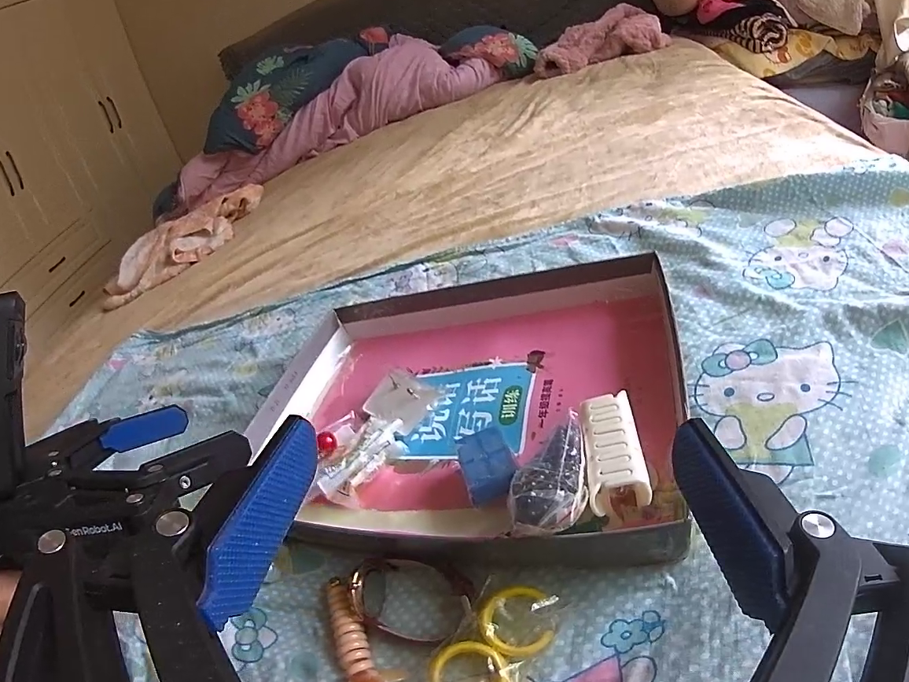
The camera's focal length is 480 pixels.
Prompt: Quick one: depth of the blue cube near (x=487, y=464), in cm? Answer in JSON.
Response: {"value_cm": 25.3}

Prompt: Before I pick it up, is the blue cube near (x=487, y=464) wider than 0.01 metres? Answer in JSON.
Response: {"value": true}

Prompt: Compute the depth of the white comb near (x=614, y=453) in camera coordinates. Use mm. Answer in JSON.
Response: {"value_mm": 217}

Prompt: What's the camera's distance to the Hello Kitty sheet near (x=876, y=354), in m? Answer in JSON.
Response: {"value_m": 0.240}

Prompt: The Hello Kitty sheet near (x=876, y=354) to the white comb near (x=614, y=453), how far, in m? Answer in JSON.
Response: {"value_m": 0.195}

